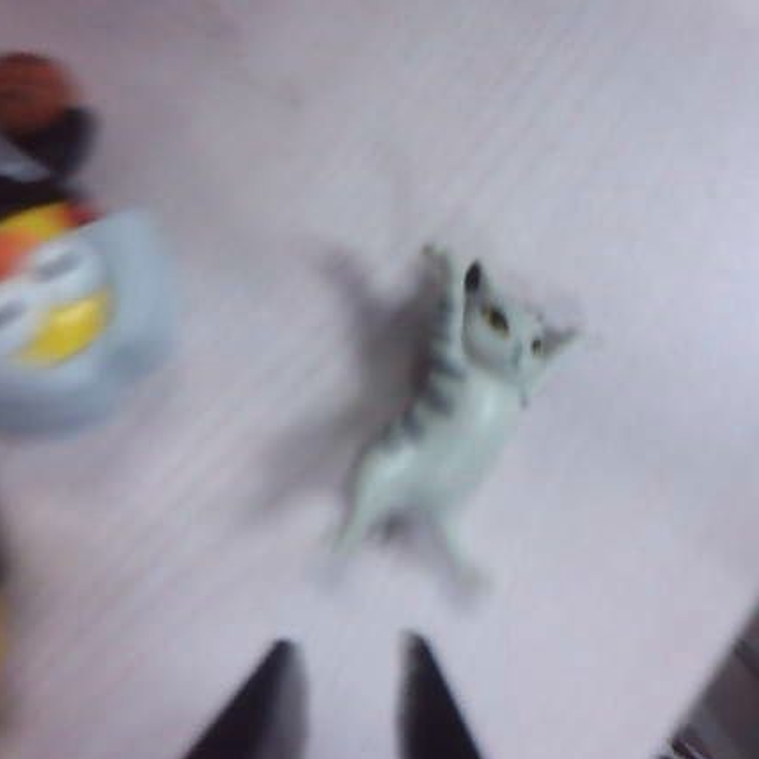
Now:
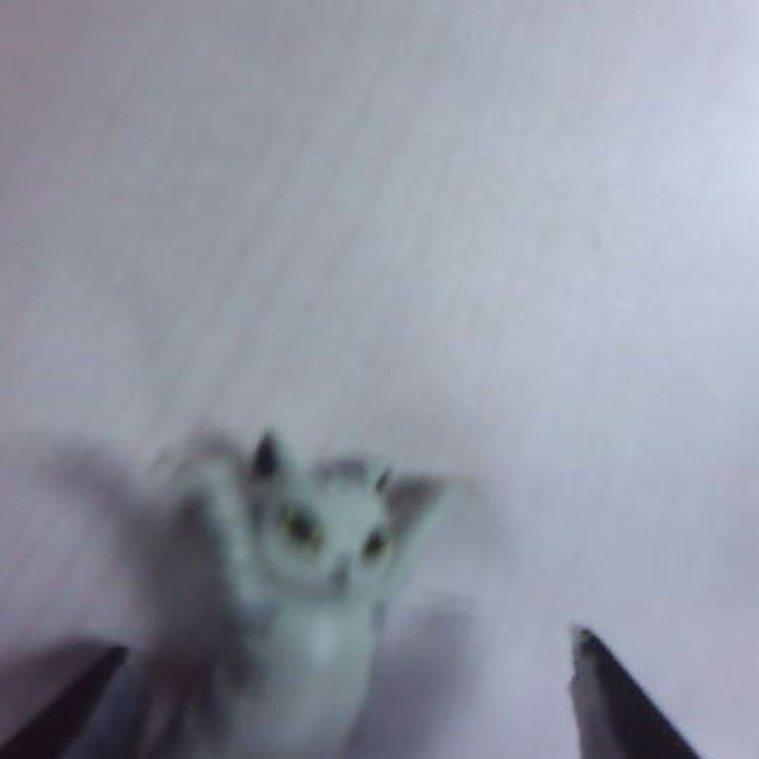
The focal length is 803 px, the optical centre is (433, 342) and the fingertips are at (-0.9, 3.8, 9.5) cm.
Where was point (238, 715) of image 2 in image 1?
[429, 431]
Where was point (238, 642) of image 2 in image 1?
[437, 386]
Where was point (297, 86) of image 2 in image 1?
[530, 38]
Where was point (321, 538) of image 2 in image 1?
[509, 327]
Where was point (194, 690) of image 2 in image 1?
[399, 414]
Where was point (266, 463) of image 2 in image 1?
[474, 279]
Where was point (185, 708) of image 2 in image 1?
[393, 420]
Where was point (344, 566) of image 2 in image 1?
[520, 349]
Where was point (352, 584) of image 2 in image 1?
[521, 364]
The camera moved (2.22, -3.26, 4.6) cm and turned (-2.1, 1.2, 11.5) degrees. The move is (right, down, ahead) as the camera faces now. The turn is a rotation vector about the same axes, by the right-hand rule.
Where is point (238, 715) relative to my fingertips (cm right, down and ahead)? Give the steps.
Same point in image 1: (429, 431)
Lens distortion: small
Corrected for the turn = (429, 431) rotated by (2.1, -1.2, -11.5) degrees = (427, 402)
Disparity in y = 402 - 715 = -313 px
Pixels from centre = 402 - 342 = 60 px
Depth = (focal length * move down - pixels from centre * move ahead) / disparity = (803 * (-3.26) - 60 * 4.6) / (-313) = (-2617.78 - 276) / (-313) = -2893.78 / (-313) = 9.2 cm
Right of the camera = (x - centre x) * depth / focal length = (238 - 433) * 9.2 / 803 = -2.2 cm
Down from the camera = (y - centre y) * depth / focal length = (715 - 342) * 9.2 / 803 = 4.3 cm
Offset = (right, down, depth) - fingertips = (-2.2, 4.3, 9.2) - (-0.9, 3.8, 9.5) = (-1.3, 0.5, -0.3) cm
Between the fingers? yes
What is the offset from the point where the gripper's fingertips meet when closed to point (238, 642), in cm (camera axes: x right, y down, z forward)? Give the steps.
Same point in image 1: (437, 386)
Lens distortion: small
Corrected for the turn = (437, 386) rotated by (2.1, -1.2, -11.5) degrees = (426, 357)
Disparity in y = 357 - 642 = -285 px
Pixels from centre = 357 - 342 = 15 px
Depth = (focal length * move down - pixels from centre * move ahead) / disparity = (803 * (-3.26) - 15 * 4.6) / (-285) = (-2617.78 - 69) / (-285) = -2686.78 / (-285) = 9.4 cm
Right of the camera = (x - centre x) * depth / focal length = (238 - 433) * 9.4 / 803 = -2.3 cm
Down from the camera = (y - centre y) * depth / focal length = (642 - 342) * 9.4 / 803 = 3.5 cm
Offset = (right, down, depth) - fingertips = (-2.3, 3.5, 9.4) - (-0.9, 3.8, 9.5) = (-1.4, -0.3, -0.1) cm
Between the fingers? yes
